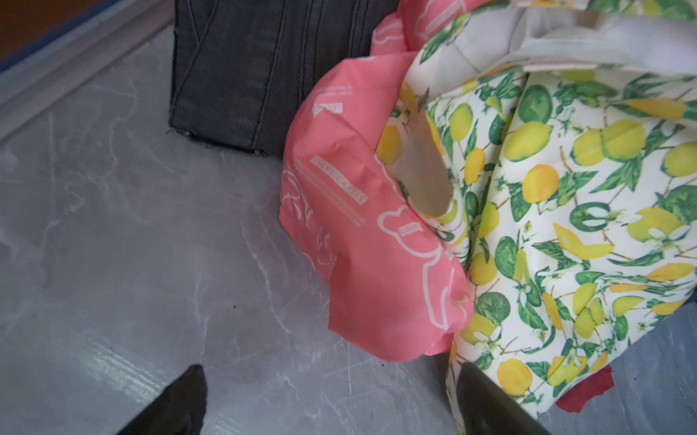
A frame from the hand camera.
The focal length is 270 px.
estimated depth of the surface at [521, 216] = 0.186 m
lens-to-surface at [594, 253] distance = 0.181 m
the surface at [501, 80] depth value = 0.171 m
the surface at [364, 80] z-depth = 0.177 m
distance camera to the surface at [470, 178] = 0.186 m
d(the surface at [594, 253], the surface at [364, 80]) = 0.179 m
the surface at [70, 423] camera depth = 0.144 m
